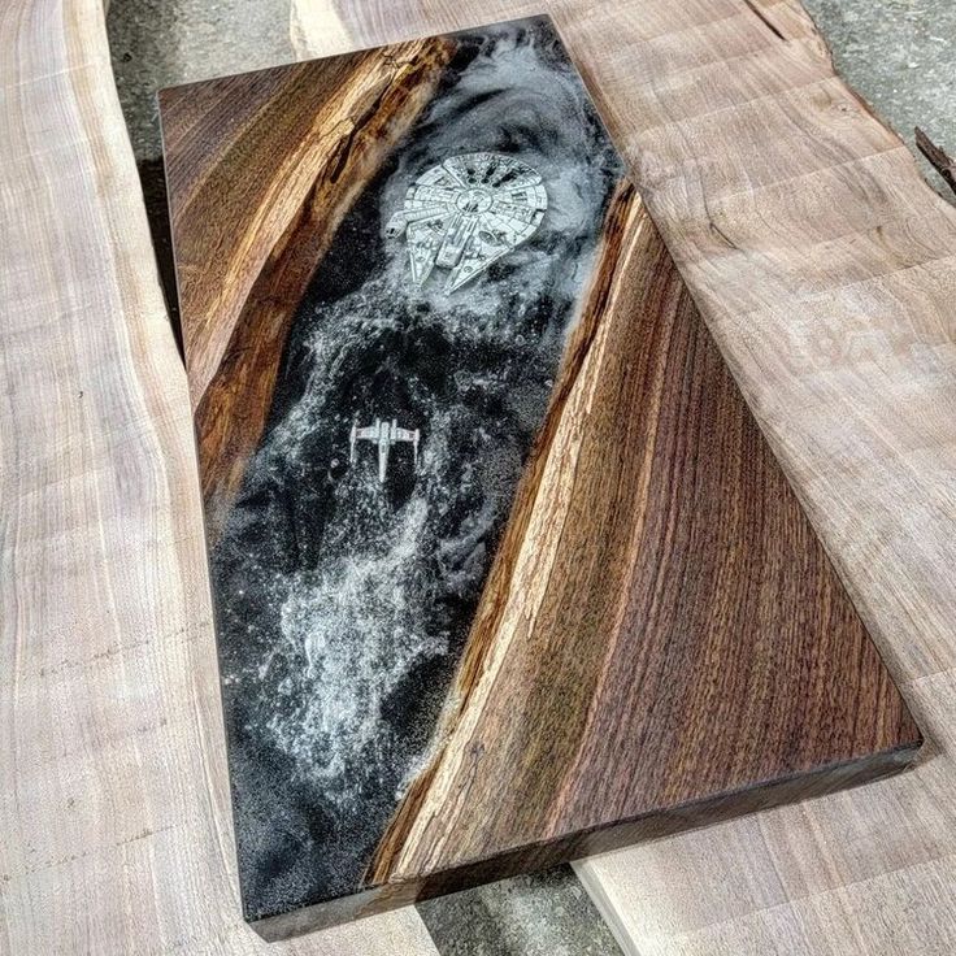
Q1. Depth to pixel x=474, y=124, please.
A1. 1.158m

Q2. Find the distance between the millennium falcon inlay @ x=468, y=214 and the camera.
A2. 1.096m

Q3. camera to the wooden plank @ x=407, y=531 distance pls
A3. 0.956m

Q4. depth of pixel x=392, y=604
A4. 0.931m

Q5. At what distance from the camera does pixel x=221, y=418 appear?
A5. 1.010m

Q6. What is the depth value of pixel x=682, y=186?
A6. 1.133m

